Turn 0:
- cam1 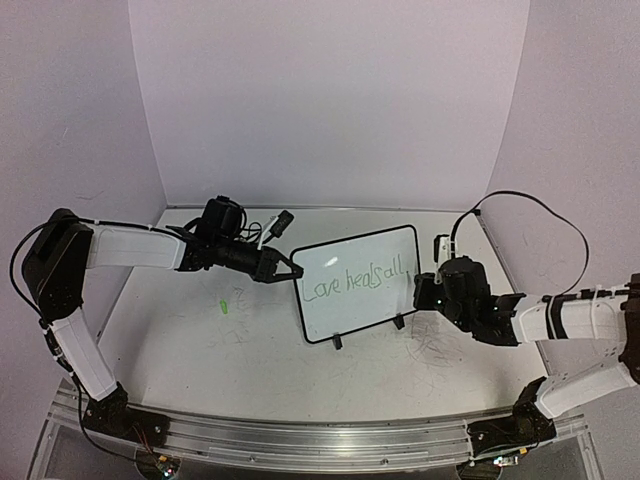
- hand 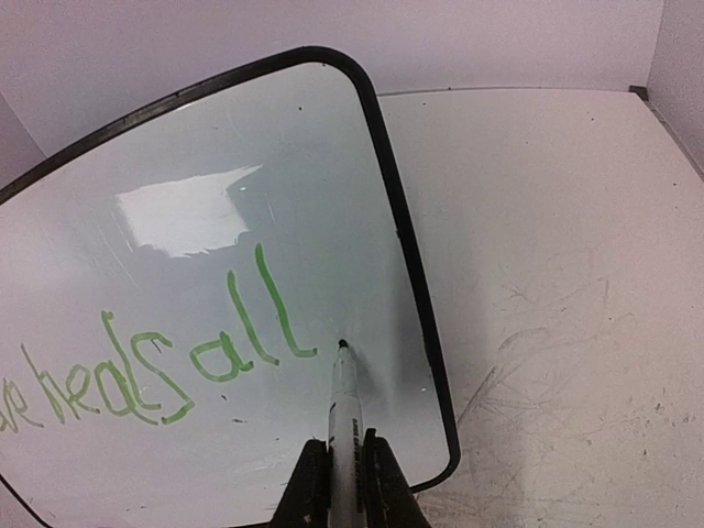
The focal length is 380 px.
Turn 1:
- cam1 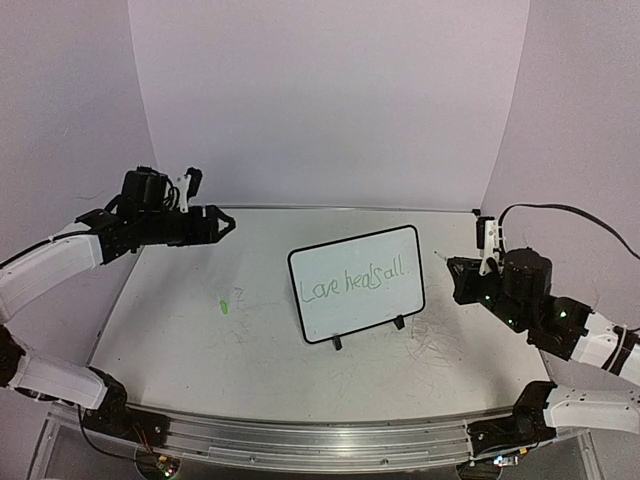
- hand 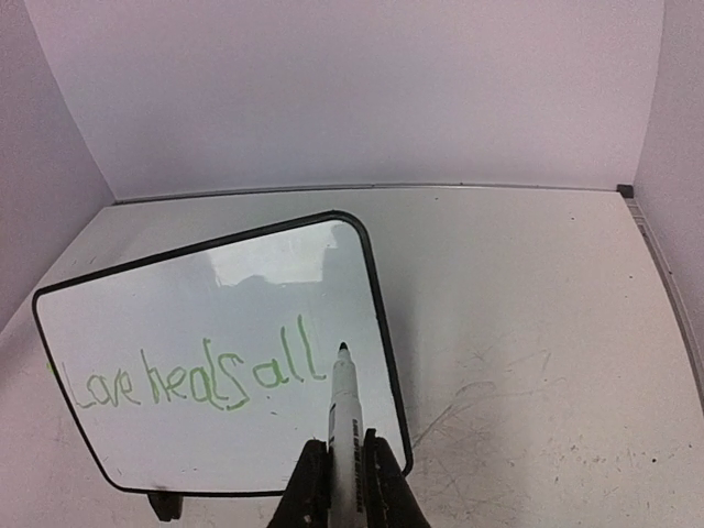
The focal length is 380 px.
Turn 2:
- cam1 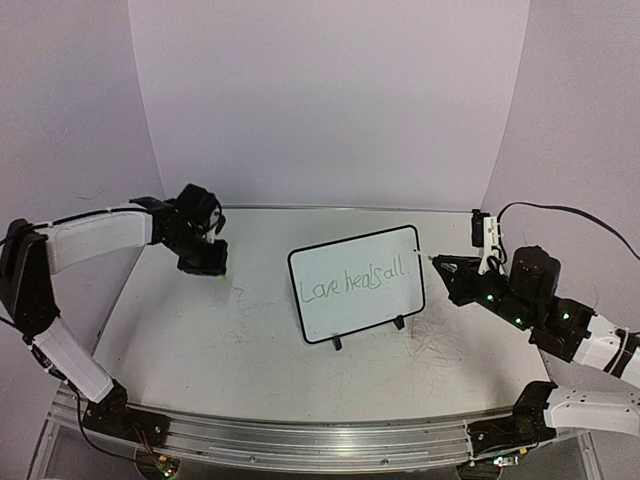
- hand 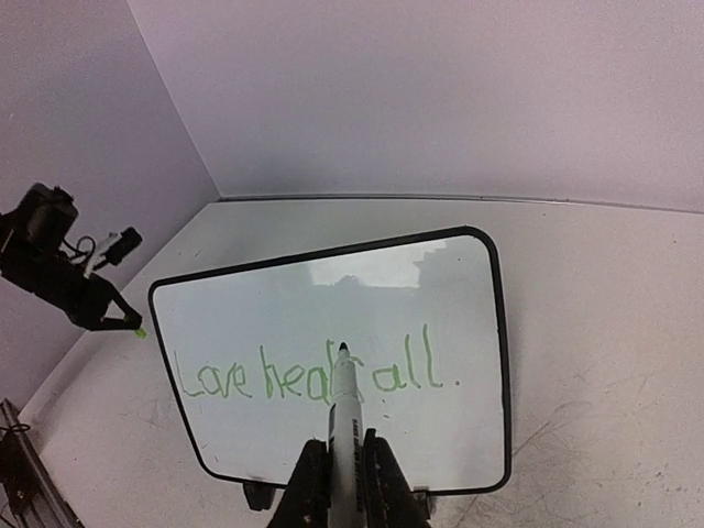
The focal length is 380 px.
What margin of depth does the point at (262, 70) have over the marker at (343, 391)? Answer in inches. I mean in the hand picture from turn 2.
21.4 in
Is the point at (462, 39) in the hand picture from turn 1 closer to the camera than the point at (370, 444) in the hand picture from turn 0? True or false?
False
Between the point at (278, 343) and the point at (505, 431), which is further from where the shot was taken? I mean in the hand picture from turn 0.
The point at (505, 431)
